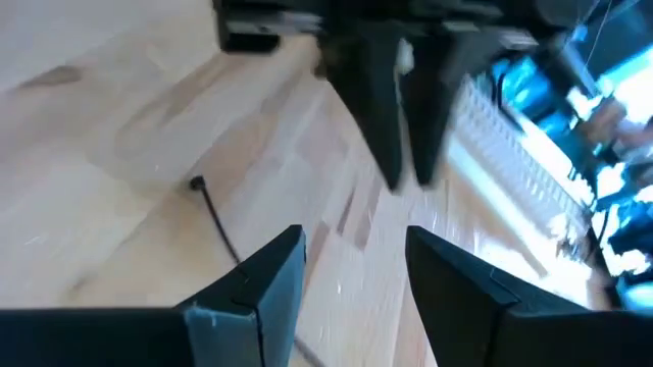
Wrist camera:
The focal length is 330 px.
From where this photo was taken, how far away is the spot at 569,246? -> 50.4cm
Who's farther from the camera here, the spot at 117,297 or the spot at 596,59? -> the spot at 596,59
Guess how far the spot at 93,284 is from the lens. -> 14.4cm
distance camera the spot at 211,73 -> 24.3cm
What's nearer the camera in this picture, the spot at 329,162 or the spot at 150,218? -> the spot at 150,218
